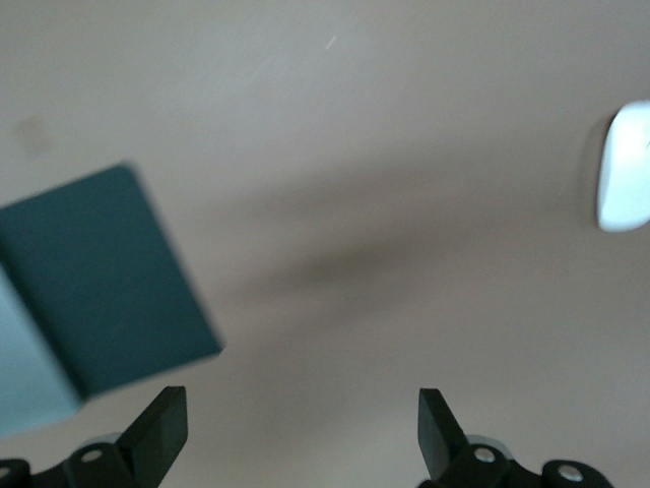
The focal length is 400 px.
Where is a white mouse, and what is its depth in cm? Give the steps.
Pixel: (624, 187)
Edge pixels: (623, 106), (623, 230)
Apparent span = 230 - 106 = 124 px
Actual span ≈ 12.0 cm
Distance = focal length * actual span / apparent span = 400 * 12.0 / 124 = 38.7 cm
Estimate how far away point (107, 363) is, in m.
0.40
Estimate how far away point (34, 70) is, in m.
0.32
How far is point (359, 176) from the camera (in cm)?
36.3
